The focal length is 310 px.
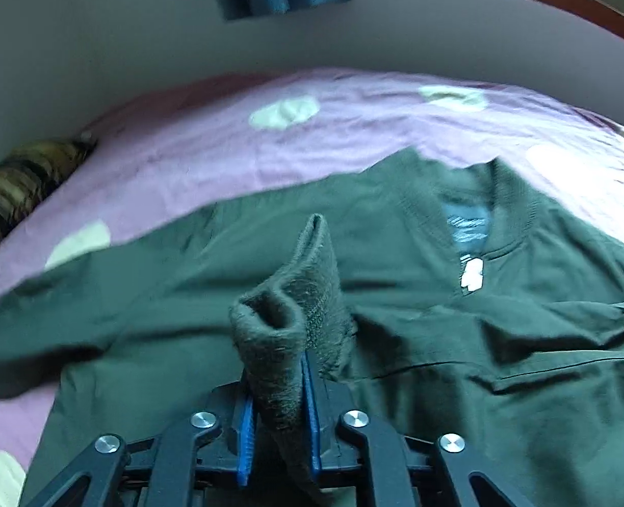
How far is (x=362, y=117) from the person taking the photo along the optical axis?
38.1 cm

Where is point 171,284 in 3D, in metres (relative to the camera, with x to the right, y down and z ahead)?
(-0.099, 0.020, 0.204)

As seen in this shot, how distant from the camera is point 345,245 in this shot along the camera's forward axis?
0.215 metres

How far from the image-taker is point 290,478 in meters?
0.122

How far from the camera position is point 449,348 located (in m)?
0.147

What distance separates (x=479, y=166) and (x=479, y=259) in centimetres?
12.5

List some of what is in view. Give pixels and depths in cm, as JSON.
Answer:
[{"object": "green jacket", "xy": [510, 359], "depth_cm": 15.6}]

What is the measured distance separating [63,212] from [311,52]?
604 mm

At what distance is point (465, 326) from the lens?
0.530ft

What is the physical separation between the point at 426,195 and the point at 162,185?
0.302 meters

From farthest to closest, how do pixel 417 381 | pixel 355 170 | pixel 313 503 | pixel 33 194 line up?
pixel 33 194
pixel 355 170
pixel 417 381
pixel 313 503

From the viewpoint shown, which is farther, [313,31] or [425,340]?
[313,31]

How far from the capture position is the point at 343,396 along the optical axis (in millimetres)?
86

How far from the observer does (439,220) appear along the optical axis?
22.9 cm

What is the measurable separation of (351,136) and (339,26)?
1.362 feet

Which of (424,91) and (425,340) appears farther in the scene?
(424,91)

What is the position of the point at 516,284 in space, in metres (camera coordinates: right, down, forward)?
(0.149, 0.018, 0.192)

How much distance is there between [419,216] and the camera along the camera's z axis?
9.07 inches
